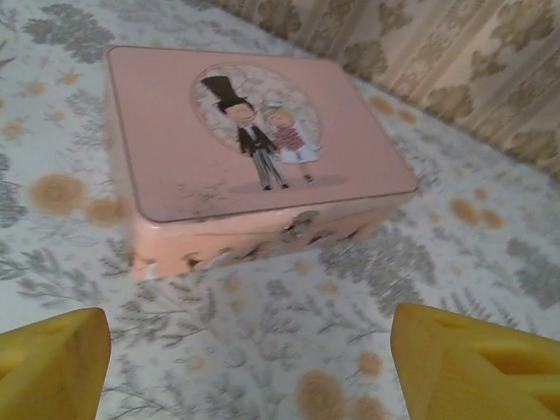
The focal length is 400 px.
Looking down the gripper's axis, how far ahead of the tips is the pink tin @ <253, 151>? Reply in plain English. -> About 216 mm along the axis.
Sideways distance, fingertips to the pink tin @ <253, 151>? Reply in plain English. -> Close to 6 mm to the right.
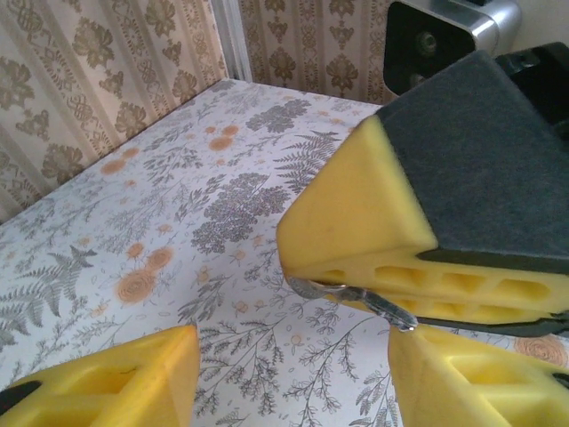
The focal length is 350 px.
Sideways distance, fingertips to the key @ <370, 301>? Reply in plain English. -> Close to 18 mm to the right.
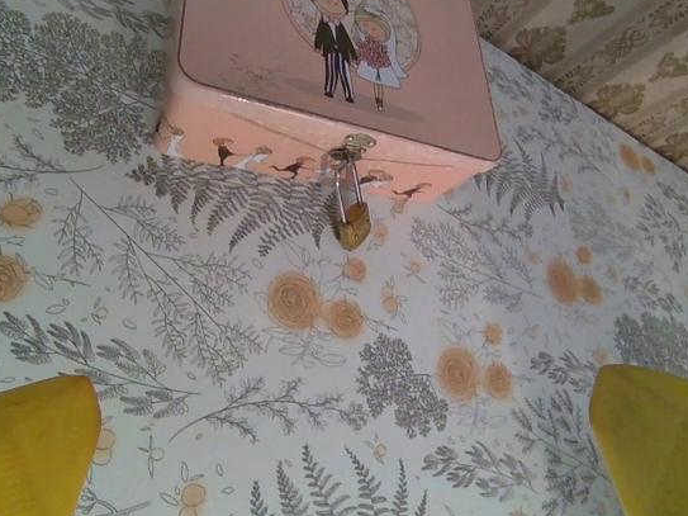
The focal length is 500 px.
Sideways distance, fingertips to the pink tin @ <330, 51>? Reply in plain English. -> Close to 5 mm to the left.
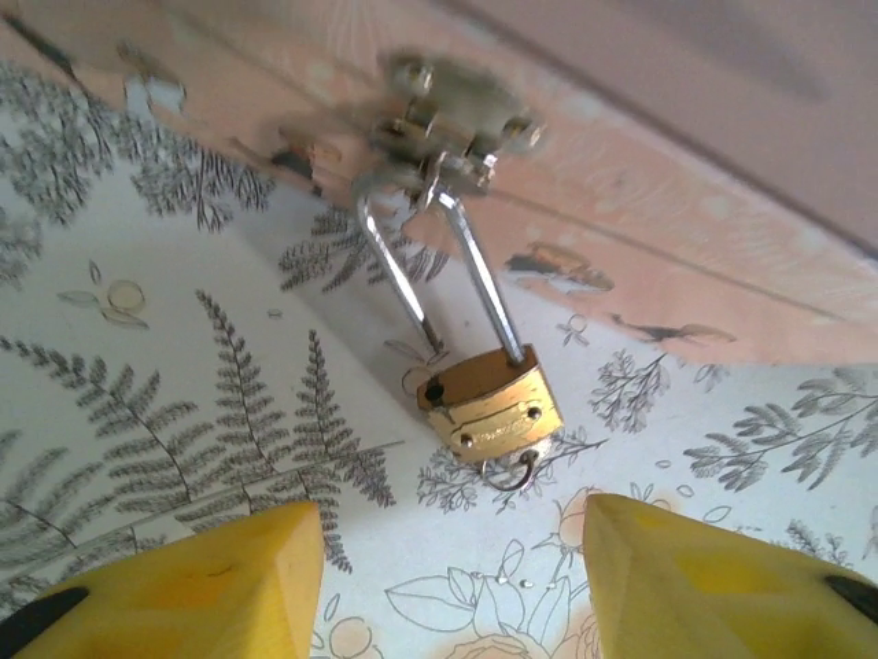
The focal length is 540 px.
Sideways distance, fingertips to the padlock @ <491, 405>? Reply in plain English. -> Close to 9 mm to the right.
